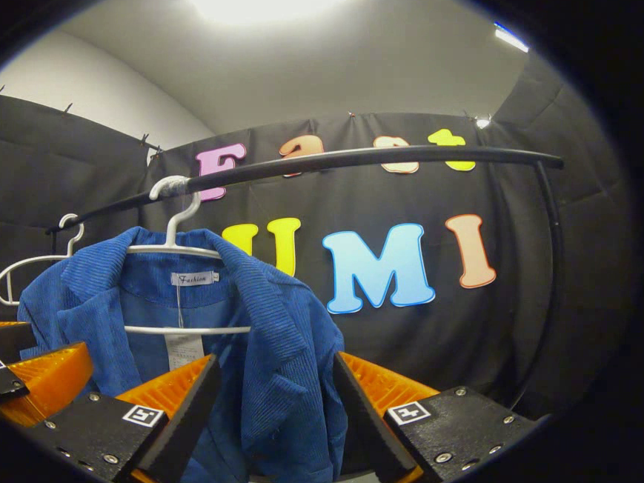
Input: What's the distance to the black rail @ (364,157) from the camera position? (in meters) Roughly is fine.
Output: ~0.20 m
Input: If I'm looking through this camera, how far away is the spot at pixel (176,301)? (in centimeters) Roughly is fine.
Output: ~21 cm
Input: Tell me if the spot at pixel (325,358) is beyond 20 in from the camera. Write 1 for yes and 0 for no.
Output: 0
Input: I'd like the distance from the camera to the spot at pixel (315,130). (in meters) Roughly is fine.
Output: ~1.00 m
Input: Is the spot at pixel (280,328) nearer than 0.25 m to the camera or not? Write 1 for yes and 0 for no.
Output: 1
